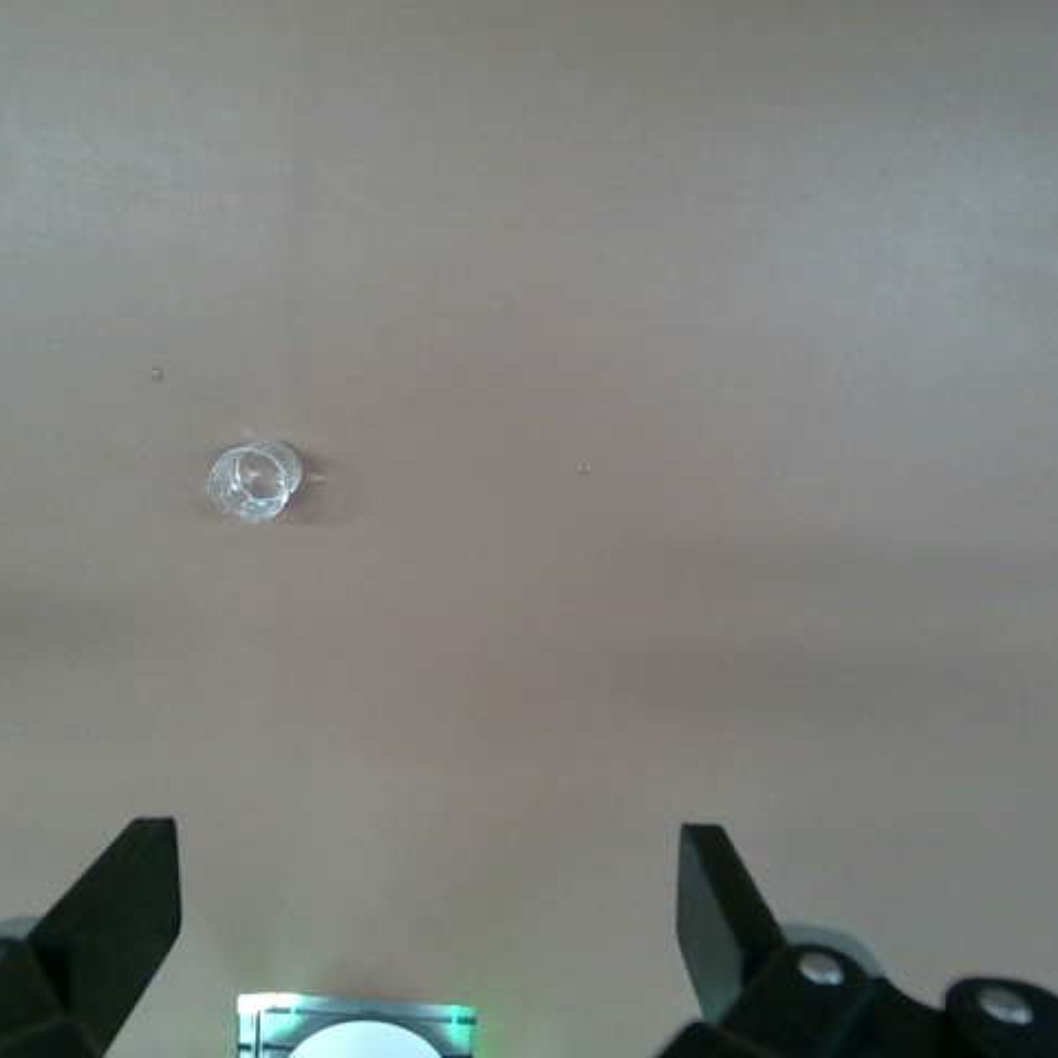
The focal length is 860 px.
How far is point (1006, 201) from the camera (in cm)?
56.3
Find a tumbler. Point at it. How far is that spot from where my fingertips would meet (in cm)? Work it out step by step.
Where the fingertips would meet: at (436, 843), depth: about 16.4 cm
Tumbler: at (256, 483), depth: about 59.4 cm
Ahead = object depth - fingertip depth = 59.4 - 16.4 = 43.0 cm
Right of the fingertips: about -15.4 cm
Down from the fingertips: about -9.4 cm
Distance = sqrt(ahead^2 + right^2 + down^2) = sqrt(43.0^2 + (-15.4)^2 + (-9.4)^2) = 46.6 cm
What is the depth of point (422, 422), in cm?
58.8
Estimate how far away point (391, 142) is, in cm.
54.3
